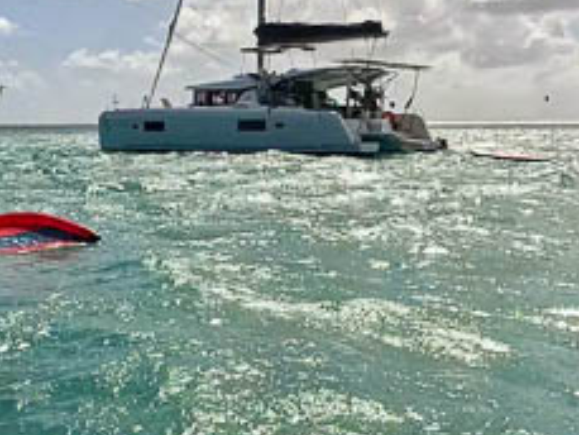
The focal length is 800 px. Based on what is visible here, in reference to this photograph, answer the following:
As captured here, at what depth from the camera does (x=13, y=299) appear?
5.68 metres

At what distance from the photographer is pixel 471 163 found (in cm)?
3087

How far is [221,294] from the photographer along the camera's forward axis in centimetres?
615

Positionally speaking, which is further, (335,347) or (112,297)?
(112,297)

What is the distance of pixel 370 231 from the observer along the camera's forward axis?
33.3ft

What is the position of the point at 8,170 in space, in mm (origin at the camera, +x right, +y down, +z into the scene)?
(-8579, -1388, 23345)

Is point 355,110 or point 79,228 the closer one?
point 79,228

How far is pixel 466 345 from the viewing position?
16.8 ft

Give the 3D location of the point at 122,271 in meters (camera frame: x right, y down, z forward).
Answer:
(-1.49, 0.49, 7.03)

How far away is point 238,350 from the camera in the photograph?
4.66 m

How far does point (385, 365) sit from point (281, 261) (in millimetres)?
3299

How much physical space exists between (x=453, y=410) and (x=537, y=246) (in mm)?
5722

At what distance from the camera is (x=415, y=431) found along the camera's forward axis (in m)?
3.63

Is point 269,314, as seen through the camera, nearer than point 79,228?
Yes

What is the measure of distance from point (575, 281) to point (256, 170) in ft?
48.2

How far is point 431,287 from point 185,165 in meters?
17.6

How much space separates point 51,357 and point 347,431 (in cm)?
171

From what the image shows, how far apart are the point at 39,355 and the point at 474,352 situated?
8.10 feet

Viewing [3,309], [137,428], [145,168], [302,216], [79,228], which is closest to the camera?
[137,428]

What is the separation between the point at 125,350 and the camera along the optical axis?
14.9 feet

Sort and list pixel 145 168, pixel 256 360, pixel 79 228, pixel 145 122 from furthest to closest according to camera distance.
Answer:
pixel 145 122, pixel 145 168, pixel 79 228, pixel 256 360

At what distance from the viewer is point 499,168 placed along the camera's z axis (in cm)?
2740

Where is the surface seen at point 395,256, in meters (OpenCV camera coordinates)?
(0.98, 0.37, 8.30)
